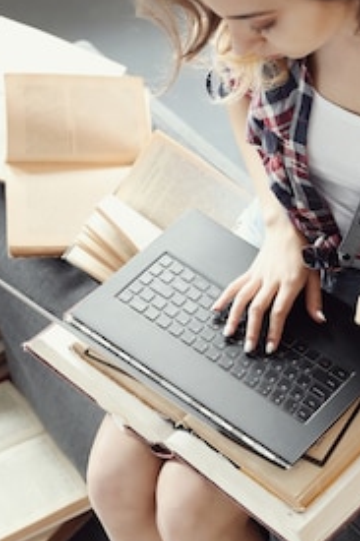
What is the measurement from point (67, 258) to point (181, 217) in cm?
19

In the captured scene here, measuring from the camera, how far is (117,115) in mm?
2024

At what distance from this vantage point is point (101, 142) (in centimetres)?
200

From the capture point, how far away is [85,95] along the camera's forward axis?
79.7 inches

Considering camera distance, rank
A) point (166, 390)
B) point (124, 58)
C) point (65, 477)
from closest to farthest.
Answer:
1. point (166, 390)
2. point (65, 477)
3. point (124, 58)

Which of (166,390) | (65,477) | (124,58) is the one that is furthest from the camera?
(124,58)

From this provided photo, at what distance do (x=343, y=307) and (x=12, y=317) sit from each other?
0.57 m

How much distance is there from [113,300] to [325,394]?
0.30m

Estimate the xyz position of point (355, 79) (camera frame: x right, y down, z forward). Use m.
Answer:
(0.21, -0.22, 1.55)

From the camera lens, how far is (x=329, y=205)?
1698 millimetres

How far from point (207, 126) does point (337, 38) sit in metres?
1.24

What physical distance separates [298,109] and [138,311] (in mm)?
315

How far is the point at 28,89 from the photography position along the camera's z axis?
2.00m

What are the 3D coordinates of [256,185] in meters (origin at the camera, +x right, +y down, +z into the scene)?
(0.11, -0.12, 1.80)

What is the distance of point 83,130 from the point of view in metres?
2.00

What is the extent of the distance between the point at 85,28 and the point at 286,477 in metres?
1.75

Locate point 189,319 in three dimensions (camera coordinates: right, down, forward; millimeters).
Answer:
(12, 60, 1611)

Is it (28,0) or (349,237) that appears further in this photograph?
(28,0)

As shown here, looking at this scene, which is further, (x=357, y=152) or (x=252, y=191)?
(x=252, y=191)

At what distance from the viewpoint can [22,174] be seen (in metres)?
1.98

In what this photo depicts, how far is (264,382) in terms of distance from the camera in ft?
5.02

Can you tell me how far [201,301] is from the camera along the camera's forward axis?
164 cm

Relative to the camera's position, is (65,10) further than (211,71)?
Yes
